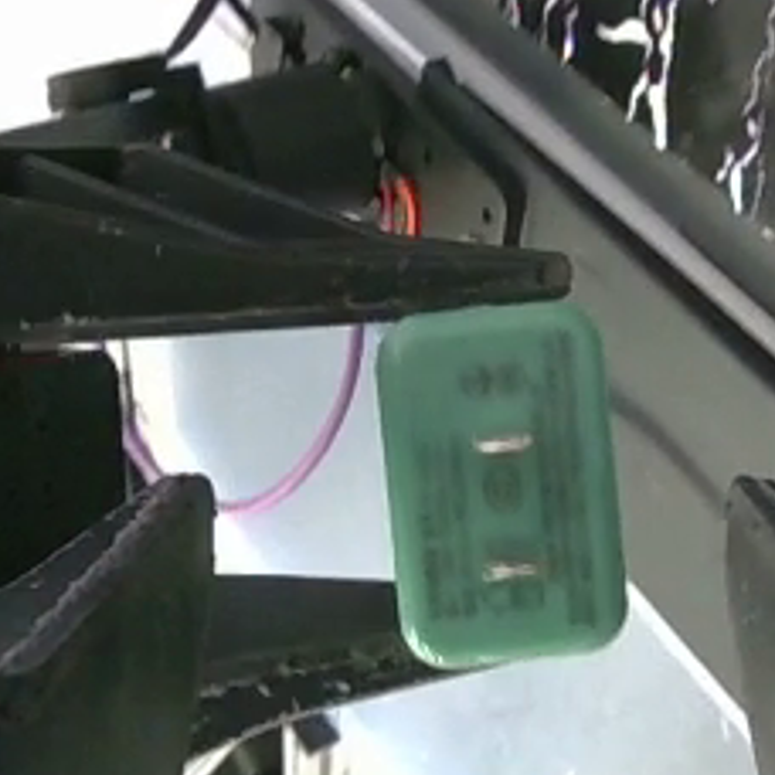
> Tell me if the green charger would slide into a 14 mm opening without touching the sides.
No
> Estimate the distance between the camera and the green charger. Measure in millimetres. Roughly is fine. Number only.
152
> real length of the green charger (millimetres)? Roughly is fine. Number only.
39
